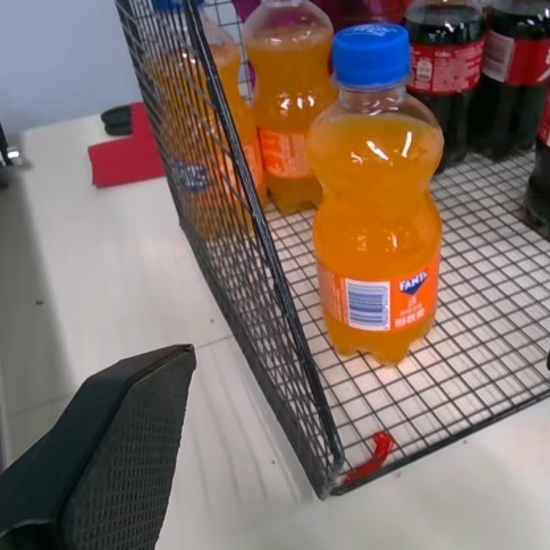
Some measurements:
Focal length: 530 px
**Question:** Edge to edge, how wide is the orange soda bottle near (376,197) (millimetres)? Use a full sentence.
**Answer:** Measured across, the orange soda bottle near (376,197) comes to 49 mm.

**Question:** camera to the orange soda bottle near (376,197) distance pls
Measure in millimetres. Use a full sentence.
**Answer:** The orange soda bottle near (376,197) has a depth from the camera of 219 mm.

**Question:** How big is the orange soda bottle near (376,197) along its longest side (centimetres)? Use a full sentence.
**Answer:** In real life, the orange soda bottle near (376,197) is about 16 cm long.

